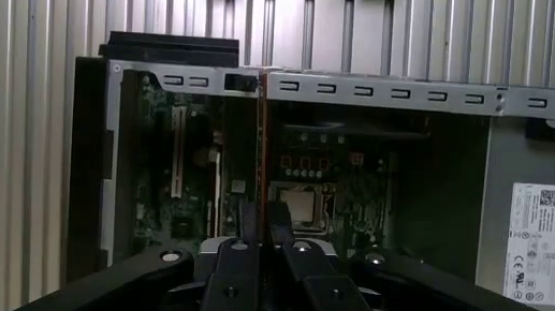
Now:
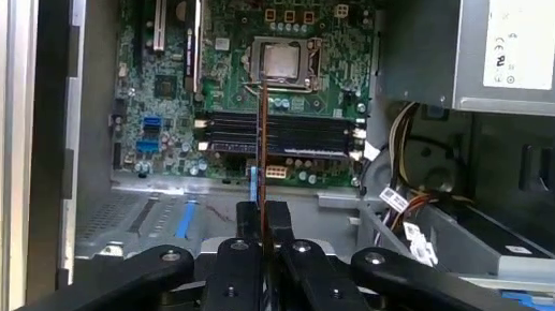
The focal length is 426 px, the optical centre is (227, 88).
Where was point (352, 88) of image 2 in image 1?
[366, 230]
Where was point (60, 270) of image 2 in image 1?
out of view
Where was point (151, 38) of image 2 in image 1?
[169, 184]
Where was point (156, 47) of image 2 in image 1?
[173, 195]
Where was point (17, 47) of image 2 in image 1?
[35, 184]
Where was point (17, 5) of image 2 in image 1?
[34, 143]
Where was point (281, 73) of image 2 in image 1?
[297, 217]
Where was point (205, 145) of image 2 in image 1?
hidden
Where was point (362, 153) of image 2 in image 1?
hidden
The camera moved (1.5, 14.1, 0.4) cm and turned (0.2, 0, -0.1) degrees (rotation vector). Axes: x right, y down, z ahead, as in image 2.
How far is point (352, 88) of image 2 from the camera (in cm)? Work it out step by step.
Same point in image 1: (366, 230)
Lens distortion: small
Corrected for the turn = (366, 230) rotated by (-0.2, 0, 0.1) degrees = (366, 232)
Disparity in y = 232 − 88 = 144 px
Pixels from centre = 232 − 88 = 144 px
Depth = (focal length × move down − pixels from centre × move ahead) ÷ disparity = (426 × 14.1 − 144 × 0.4) ÷ 144 = (6006.6 − 57.6) ÷ 144 = 5949 ÷ 144 = 41.3 cm
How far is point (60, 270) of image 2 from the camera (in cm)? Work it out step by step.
Same point in image 1: out of view, so can't triangulate
Depth by eye ≈ 26.7 cm
